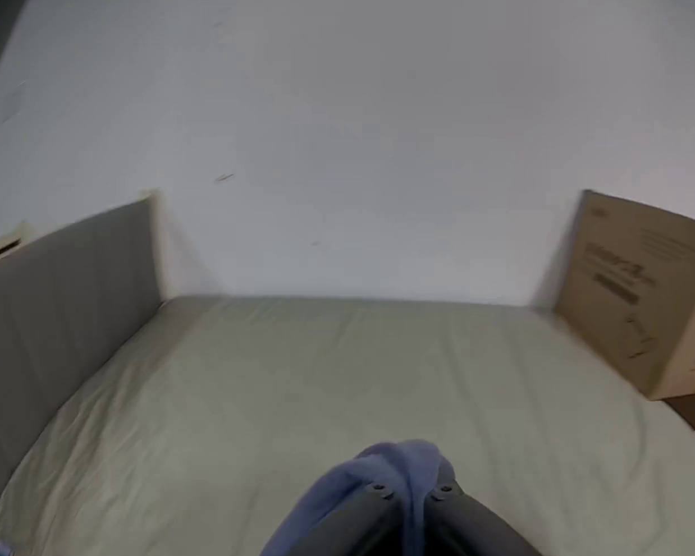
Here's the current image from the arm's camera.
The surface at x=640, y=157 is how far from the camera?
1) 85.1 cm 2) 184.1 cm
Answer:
1
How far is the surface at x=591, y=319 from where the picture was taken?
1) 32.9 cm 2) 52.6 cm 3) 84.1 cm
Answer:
3
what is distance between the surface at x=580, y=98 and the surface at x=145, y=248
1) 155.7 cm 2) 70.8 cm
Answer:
1
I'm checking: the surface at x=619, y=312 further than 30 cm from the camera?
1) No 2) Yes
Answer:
2
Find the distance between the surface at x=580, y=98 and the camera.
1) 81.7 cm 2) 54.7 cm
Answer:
1
